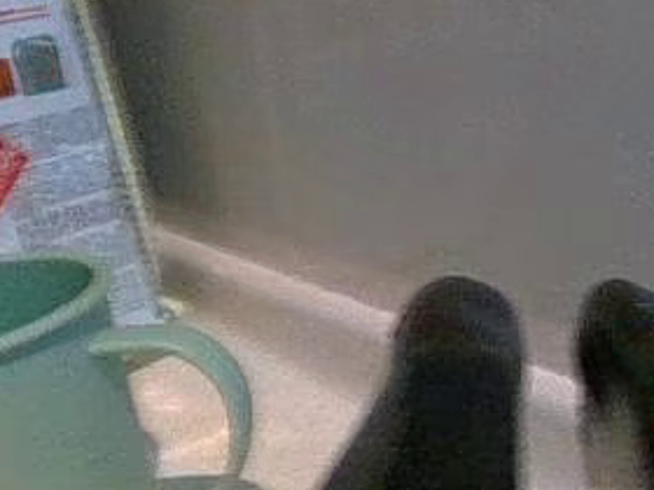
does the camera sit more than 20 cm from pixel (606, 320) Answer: no
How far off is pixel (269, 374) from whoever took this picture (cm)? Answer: That's 35.5 cm.
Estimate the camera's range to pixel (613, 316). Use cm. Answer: About 8.8 cm.
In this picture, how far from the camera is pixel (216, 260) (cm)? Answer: Estimated at 41.3 cm.
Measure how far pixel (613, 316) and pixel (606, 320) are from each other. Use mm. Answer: approx 1 mm
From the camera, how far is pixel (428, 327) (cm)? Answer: The depth is 8.8 cm.
